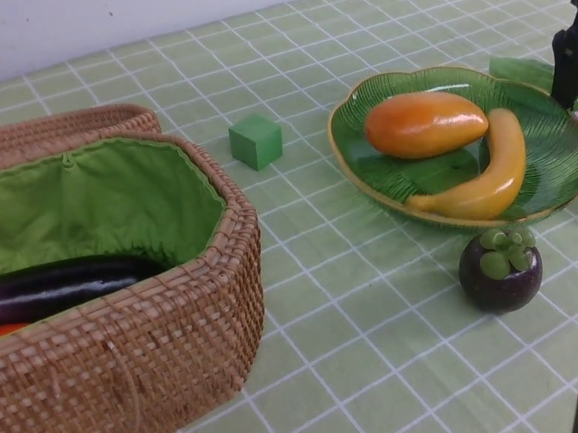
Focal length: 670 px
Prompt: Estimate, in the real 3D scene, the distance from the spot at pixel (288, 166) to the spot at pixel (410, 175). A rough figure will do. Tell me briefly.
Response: My estimate is 12 centimeters.

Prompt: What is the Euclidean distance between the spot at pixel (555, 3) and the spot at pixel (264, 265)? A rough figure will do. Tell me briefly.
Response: ~67 centimeters

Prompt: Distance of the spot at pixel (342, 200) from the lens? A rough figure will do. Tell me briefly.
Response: I'd say 62 centimeters.

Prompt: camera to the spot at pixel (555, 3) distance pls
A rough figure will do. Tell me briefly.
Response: Its depth is about 95 centimeters.

